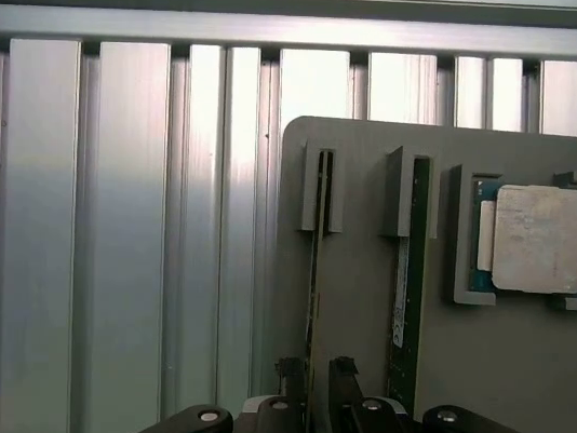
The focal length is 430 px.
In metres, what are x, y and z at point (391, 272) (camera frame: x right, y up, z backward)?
(0.044, -0.024, -0.181)

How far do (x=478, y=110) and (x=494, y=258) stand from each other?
69mm

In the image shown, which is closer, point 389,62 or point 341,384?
point 341,384

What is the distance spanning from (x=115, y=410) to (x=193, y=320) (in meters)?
0.053

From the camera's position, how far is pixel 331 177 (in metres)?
0.162

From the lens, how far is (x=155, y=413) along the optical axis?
18.4cm

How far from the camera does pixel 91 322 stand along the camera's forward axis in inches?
7.28

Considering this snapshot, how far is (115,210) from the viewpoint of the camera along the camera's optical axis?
0.187 m

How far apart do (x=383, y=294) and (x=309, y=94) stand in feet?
0.307

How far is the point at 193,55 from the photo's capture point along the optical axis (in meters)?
0.191

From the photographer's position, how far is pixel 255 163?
0.190m

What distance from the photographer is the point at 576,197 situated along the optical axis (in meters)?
0.171

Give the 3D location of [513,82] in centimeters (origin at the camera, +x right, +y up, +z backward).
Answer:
(10.3, 6.1, -19.5)

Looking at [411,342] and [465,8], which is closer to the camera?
[411,342]

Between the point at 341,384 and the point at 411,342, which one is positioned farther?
the point at 411,342

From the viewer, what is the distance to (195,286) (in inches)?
7.35

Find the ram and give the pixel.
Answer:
(314,267)

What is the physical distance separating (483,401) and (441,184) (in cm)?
9.6
